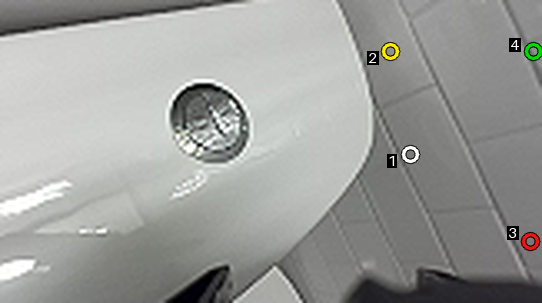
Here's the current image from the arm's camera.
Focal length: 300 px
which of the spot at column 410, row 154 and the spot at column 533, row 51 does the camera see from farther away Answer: spot at column 410, row 154
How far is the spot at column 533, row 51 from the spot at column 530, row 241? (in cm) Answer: 20.5
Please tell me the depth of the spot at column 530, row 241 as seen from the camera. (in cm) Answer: 32.9
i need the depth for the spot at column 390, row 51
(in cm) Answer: 34.2
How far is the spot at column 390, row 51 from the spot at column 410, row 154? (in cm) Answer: 12.8
